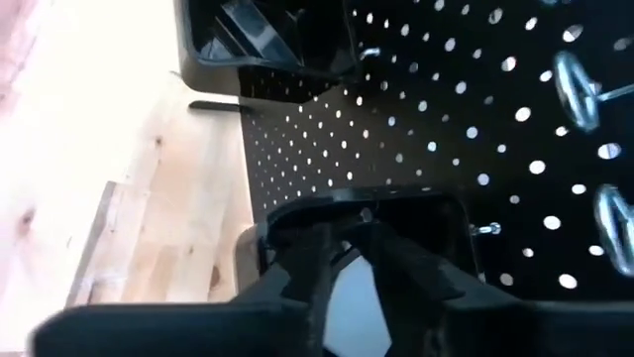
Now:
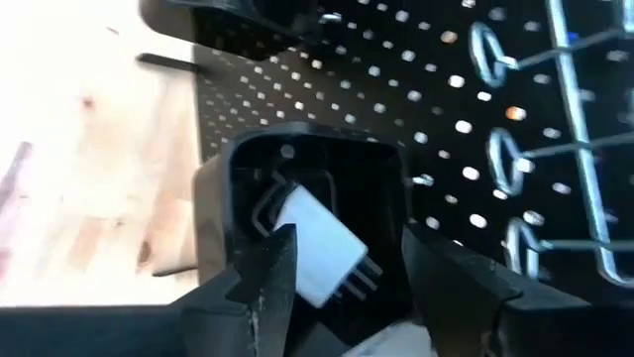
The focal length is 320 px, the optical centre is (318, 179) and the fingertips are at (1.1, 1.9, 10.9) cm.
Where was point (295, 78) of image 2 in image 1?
[339, 117]
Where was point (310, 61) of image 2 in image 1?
[354, 98]
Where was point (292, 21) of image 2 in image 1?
[332, 59]
